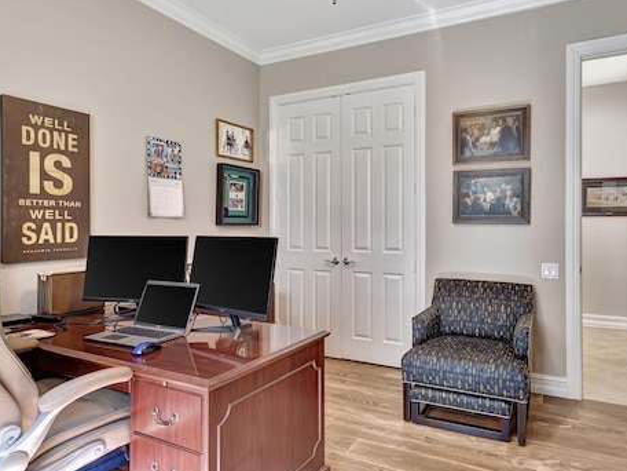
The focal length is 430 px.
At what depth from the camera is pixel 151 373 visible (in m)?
1.63

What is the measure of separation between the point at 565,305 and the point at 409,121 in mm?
1923

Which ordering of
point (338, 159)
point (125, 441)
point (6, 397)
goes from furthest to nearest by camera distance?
point (338, 159), point (125, 441), point (6, 397)

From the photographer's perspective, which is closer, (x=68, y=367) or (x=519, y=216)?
(x=68, y=367)

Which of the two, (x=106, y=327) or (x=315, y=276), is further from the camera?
(x=315, y=276)

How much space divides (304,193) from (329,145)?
1.73 feet

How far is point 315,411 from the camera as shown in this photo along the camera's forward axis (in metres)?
2.07

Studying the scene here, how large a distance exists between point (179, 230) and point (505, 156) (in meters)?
2.67

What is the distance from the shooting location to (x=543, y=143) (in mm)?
3040

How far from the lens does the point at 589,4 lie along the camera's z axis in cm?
283

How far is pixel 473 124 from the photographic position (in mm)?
3316

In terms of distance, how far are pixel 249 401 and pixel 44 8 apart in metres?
2.63

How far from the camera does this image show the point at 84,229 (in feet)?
9.75

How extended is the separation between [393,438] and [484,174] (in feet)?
6.69

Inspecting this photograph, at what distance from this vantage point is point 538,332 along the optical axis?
3097 mm

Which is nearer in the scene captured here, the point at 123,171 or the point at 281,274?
the point at 123,171

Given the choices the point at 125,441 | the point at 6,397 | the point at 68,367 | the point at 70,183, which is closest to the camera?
the point at 6,397

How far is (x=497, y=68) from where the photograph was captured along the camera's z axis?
321cm

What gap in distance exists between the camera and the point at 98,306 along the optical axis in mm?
2929

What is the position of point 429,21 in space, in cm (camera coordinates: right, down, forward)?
(97, -178, 344)

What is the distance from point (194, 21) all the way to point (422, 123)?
2078 millimetres

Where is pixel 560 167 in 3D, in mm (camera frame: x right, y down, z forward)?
(1831, -504, 2975)

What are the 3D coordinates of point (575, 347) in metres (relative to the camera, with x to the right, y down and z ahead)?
(1.91, 0.82, 2.95)
